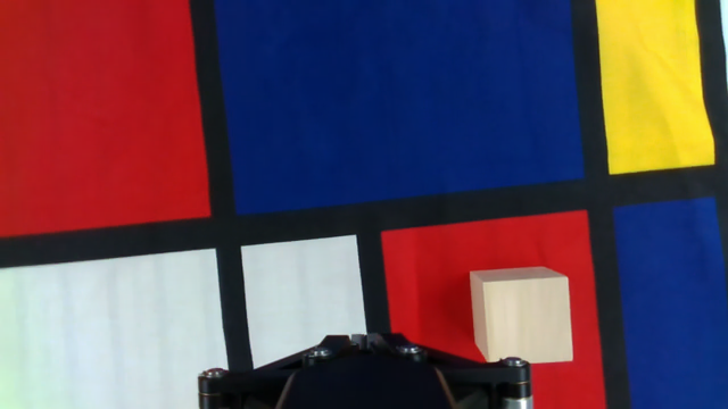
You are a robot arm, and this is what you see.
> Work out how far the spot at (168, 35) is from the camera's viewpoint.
433mm
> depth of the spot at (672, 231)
429mm
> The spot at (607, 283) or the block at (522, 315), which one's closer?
the block at (522, 315)
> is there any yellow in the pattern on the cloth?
yes, there's a yellow patch near the top right.
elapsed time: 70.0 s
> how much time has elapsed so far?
70.0 seconds
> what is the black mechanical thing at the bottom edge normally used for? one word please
gripping
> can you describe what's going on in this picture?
a plain pale wooden cube sits on a cloth patterned with red, blue, yellow and white blocks split up by thick black lines. part of a black gripper pokes in at the bottom edge.
